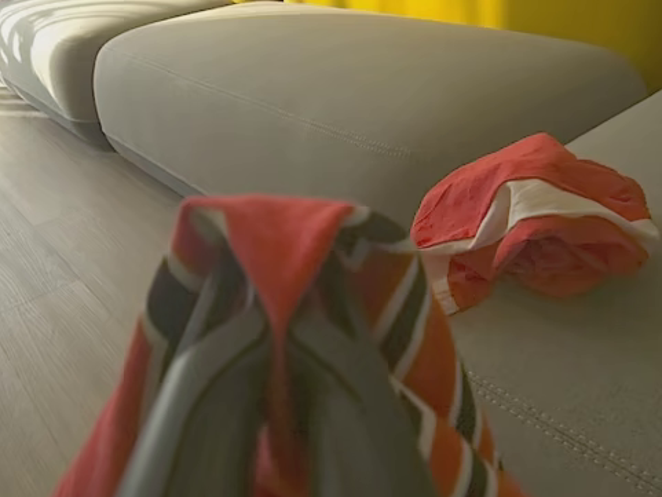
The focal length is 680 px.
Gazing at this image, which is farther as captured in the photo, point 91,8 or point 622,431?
point 91,8

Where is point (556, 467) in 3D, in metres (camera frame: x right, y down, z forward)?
(0.144, 0.139, 0.463)

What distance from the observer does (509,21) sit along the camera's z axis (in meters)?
1.291

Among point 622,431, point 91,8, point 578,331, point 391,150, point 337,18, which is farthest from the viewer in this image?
point 91,8

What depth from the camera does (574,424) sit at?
18.37 inches

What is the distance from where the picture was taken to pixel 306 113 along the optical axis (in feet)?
3.311

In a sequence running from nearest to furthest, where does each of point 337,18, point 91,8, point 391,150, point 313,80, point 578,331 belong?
1. point 578,331
2. point 391,150
3. point 313,80
4. point 337,18
5. point 91,8

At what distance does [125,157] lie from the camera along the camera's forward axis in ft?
5.570

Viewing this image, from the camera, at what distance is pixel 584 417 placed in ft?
1.527

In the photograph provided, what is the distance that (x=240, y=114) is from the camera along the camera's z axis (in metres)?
1.131

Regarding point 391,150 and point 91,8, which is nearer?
point 391,150

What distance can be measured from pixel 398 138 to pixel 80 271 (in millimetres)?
772

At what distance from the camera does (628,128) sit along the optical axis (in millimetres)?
785

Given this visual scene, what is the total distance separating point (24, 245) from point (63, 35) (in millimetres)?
676

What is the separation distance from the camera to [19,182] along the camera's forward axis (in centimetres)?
177.3

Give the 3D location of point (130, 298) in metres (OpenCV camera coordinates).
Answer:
(-0.373, 0.090, 1.249)

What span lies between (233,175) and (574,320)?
79.0cm

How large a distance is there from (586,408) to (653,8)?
0.875 metres

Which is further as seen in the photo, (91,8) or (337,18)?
(91,8)

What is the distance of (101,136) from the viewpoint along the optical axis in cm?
184.1

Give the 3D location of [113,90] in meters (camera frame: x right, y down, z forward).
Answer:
(-0.524, -0.378, 1.556)

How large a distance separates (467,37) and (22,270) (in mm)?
994

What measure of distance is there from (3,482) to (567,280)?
2.553 feet
